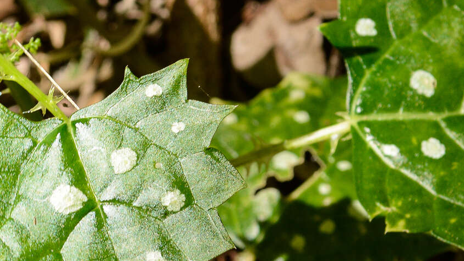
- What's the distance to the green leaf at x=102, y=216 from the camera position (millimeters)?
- 253 mm or so.
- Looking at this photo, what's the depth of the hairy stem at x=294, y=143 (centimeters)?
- Depth: 29.9 cm.
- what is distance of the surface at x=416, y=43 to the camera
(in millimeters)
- The camera is 306 mm from the surface at x=416, y=43.
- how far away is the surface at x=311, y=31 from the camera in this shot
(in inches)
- It's roughly 17.0 in from the lens.
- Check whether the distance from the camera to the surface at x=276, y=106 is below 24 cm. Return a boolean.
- false
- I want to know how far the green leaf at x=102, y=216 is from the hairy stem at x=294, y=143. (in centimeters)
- Roughly 7.9 cm.
